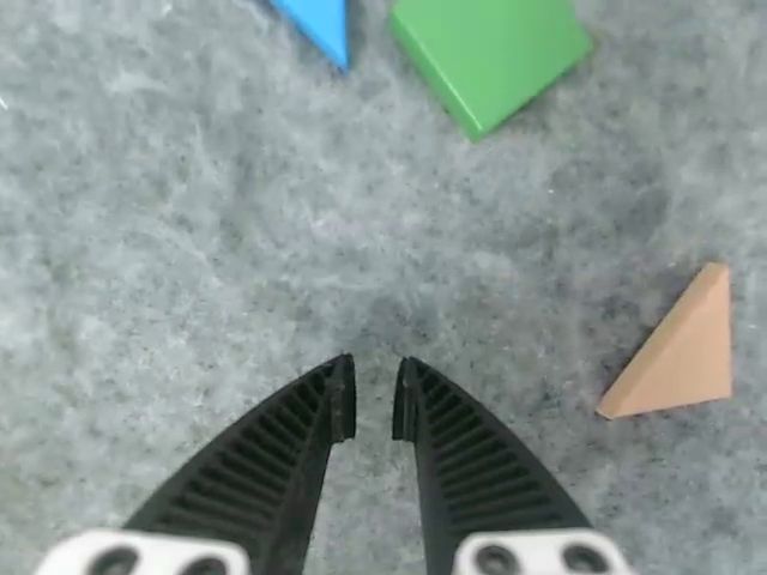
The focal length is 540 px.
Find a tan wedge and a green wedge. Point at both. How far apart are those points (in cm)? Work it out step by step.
Tan wedge: at (677, 347), depth ≈ 13.5 cm
Green wedge: at (491, 49), depth ≈ 12.4 cm
Difference in the image plane ≈ 8.5 cm
Depth difference = 13.5 − 12.4 = 1.1 cm
Straight-line distance = √(difference in the image plane² + depth difference²) = √(8.5² + 1.1²) = 8.6 cm
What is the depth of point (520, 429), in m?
0.14
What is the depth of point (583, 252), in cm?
13.9
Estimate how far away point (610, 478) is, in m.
0.15
